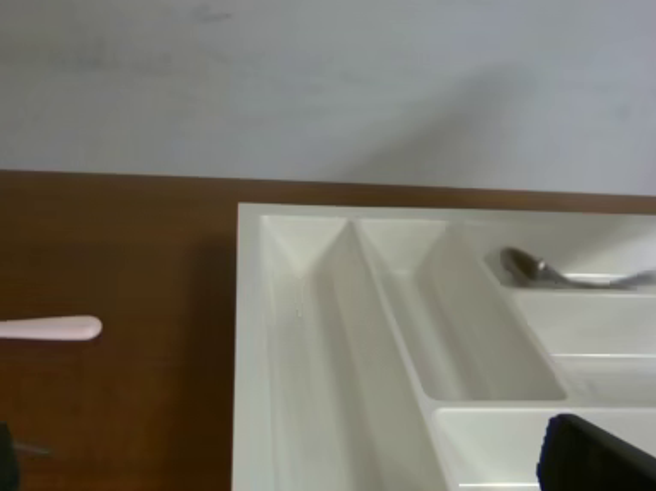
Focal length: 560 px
### Which is the closer of the two, the spot at pixel [497, 288] or the spot at pixel [540, 23]? Reply in plain English.
The nearer one is the spot at pixel [497, 288].

### which one closer to camera, the spot at pixel [271, 141] or the spot at pixel [33, 394]? Reply in plain English.
The spot at pixel [33, 394] is the nearer one.

### what depth is the spot at pixel [76, 24] at
Round it. Reply in plain English.
About 52 cm.

### Of the spot at pixel [190, 404] and the spot at pixel [232, 303], is the latter farther from the camera?
Yes.

### Distance of the spot at pixel [190, 404] relative to the spot at pixel [33, 394]? Round it. Reply in plain English.
Looks like 9 cm.

### What distance is there between the spot at pixel [76, 24] and the spot at pixel [232, 303]? Round it. Reply in plain English.
~33 cm

